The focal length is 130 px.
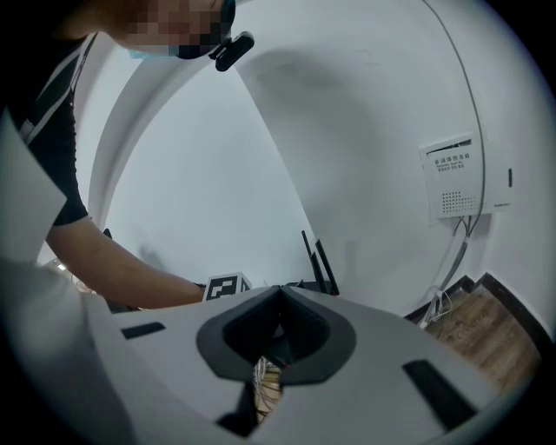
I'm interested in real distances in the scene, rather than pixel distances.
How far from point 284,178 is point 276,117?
172mm

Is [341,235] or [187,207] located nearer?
[341,235]

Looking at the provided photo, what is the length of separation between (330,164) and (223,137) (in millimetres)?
354

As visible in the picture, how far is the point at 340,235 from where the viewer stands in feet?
0.99

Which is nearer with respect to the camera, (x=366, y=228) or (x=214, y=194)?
(x=366, y=228)

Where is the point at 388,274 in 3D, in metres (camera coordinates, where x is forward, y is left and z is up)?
(0.315, -0.329, -0.159)

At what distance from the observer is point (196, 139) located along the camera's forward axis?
387mm

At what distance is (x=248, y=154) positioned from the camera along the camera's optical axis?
379 mm

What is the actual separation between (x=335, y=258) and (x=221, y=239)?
0.42 m

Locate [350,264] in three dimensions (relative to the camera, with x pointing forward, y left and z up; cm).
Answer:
(32.1, -19.0, -11.6)

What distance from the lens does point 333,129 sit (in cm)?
23.6

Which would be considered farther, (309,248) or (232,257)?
(232,257)

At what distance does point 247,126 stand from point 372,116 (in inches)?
13.60

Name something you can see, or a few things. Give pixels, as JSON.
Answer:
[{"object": "white wall box", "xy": [454, 178]}]

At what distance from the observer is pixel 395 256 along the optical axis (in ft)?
0.98

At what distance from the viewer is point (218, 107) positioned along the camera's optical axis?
1.118ft

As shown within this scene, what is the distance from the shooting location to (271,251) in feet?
1.54

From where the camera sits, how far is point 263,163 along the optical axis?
1.249 feet
